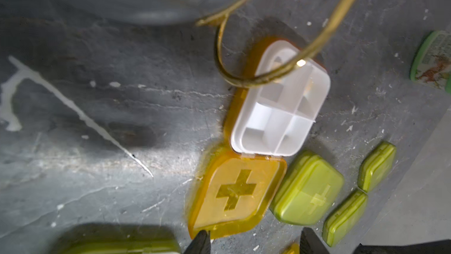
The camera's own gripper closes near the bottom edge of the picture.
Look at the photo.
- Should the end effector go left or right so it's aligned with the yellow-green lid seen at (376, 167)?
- Right
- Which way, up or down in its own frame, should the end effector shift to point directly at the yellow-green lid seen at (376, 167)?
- Down
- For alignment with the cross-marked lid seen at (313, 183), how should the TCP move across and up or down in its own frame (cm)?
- 5.6 cm to the right; 3.8 cm down
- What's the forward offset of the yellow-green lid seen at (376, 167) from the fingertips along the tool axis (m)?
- 0.182 m
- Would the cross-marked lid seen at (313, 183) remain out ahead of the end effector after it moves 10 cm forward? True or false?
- False
